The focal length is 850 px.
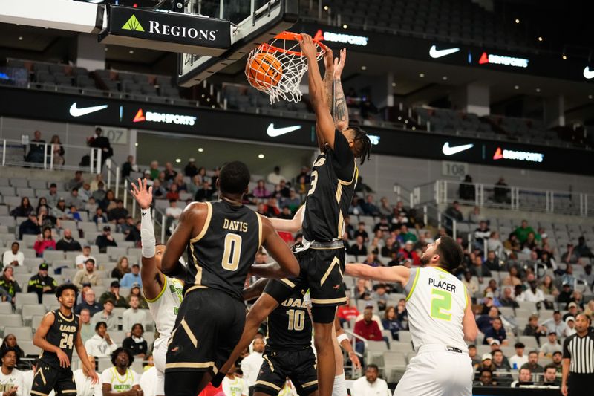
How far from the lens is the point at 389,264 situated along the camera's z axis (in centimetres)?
1939

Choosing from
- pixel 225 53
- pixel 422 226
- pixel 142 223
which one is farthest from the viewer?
pixel 422 226

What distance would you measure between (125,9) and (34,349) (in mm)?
7494

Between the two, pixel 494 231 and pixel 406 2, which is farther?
pixel 406 2

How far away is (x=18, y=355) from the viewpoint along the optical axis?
12445 millimetres

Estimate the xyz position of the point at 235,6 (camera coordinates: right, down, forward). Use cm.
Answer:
(-66, -204, 905)

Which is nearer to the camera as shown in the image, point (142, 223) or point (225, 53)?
point (142, 223)

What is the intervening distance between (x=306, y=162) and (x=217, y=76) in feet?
19.3

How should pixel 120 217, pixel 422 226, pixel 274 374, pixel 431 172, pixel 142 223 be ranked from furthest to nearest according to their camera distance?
pixel 431 172
pixel 422 226
pixel 120 217
pixel 274 374
pixel 142 223

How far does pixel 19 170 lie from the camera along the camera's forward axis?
23.4m

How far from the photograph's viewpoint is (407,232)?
24.1 meters

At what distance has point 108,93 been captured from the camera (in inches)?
1066

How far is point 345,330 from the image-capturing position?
16.2 metres

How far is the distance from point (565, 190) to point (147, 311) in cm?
2281

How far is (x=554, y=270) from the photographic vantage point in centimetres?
2456

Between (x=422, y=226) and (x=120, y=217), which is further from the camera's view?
(x=422, y=226)

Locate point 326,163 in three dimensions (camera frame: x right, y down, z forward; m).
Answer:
(0.24, -0.29, 7.05)

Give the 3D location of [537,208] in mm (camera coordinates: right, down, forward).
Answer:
(8500, 368, 30062)

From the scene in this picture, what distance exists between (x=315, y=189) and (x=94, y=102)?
2088 cm

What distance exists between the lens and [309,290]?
22.7ft

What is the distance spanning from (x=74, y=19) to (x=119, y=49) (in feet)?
82.8

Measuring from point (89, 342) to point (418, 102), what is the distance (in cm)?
2621

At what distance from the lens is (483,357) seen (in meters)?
15.9
